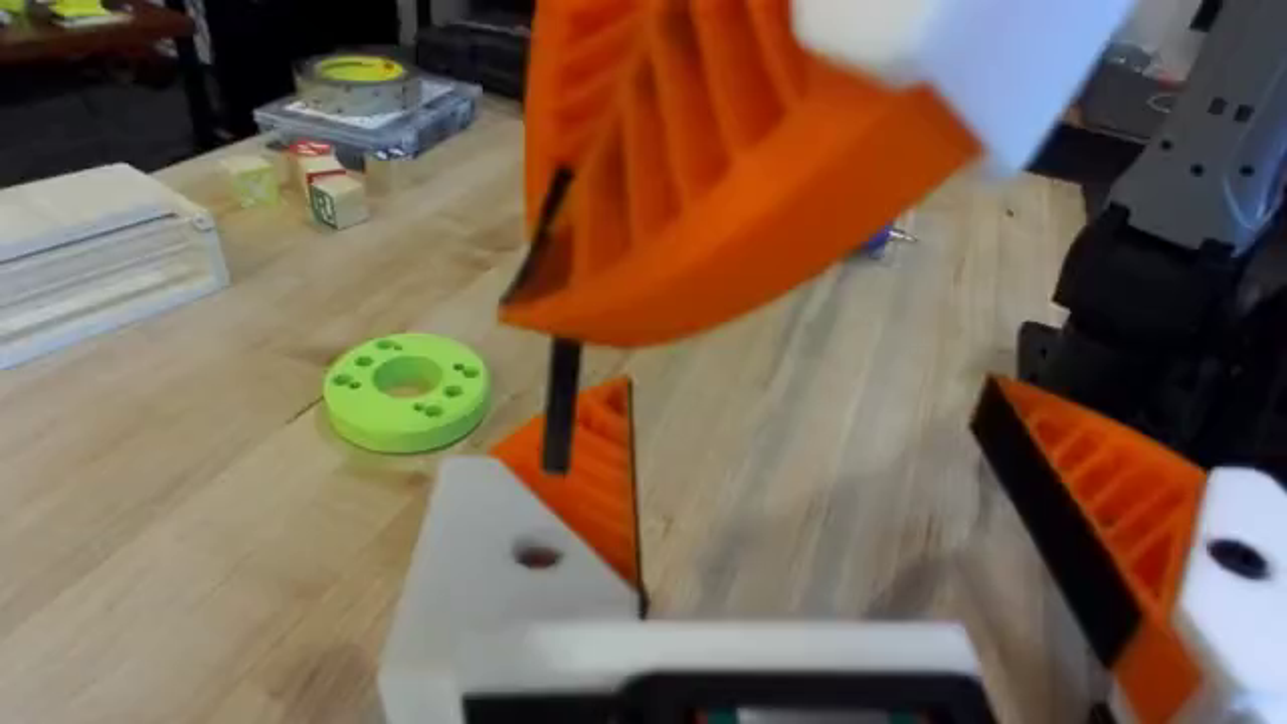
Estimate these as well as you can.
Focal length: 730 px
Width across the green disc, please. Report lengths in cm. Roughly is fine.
9 cm.
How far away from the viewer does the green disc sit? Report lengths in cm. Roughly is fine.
43 cm.
